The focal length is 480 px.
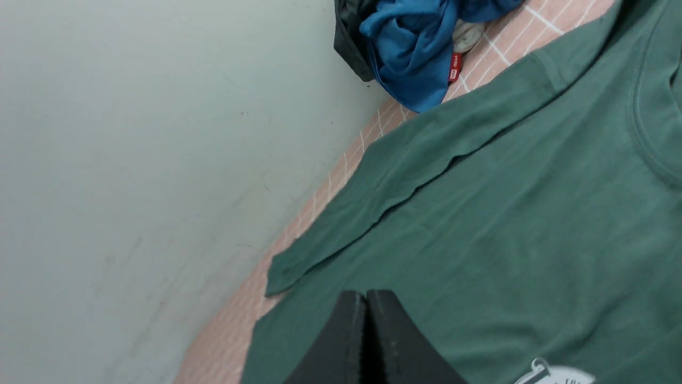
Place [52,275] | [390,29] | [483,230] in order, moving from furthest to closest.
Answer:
[52,275] → [390,29] → [483,230]

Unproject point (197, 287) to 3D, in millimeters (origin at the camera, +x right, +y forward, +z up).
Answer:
(-318, 1004, -180)

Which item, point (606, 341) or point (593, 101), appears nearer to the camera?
point (606, 341)

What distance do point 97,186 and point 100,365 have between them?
0.46m

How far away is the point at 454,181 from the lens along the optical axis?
0.47 meters

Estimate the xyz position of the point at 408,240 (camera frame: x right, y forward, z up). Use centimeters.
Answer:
(5.9, 49.7, -4.1)

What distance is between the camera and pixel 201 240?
937 millimetres

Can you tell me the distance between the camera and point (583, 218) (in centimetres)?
30.2

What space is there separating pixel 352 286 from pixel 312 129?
0.35 metres

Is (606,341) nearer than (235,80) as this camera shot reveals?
Yes

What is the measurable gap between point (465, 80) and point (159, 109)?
19.69 inches

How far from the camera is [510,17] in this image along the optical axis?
0.51m

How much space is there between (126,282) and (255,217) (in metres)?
0.31

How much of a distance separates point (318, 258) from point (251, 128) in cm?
28.6

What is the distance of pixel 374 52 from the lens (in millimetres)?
589

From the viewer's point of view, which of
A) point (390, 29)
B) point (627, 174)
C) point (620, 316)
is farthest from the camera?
point (390, 29)

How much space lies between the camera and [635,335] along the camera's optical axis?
0.24 meters

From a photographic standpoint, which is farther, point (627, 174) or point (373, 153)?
point (373, 153)

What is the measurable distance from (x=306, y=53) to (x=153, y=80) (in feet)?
0.80

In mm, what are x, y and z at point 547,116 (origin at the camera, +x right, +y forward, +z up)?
(155, 383, 67)

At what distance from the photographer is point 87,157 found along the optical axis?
822mm

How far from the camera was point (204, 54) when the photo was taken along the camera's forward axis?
0.74 metres

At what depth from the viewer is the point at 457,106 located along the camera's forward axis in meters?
0.50
